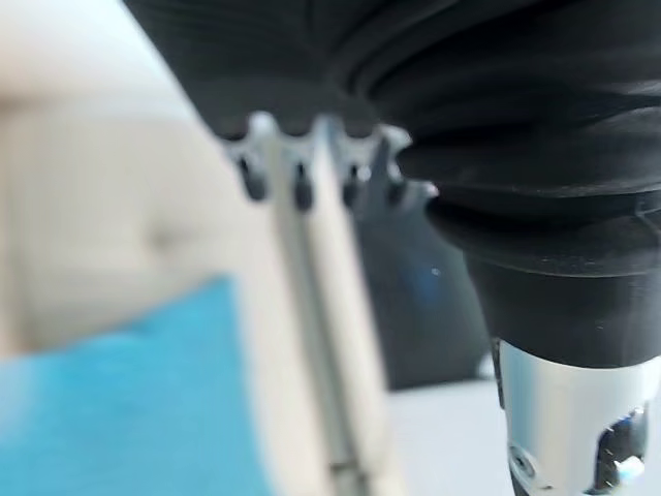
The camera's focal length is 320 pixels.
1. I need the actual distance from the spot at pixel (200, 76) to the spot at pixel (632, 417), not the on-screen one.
14.9 cm
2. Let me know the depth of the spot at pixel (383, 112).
7.5 cm
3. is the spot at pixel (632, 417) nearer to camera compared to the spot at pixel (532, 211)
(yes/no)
no
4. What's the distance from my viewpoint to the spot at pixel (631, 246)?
6.3 cm
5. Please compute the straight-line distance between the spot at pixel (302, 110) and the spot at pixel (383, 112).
2.5 cm
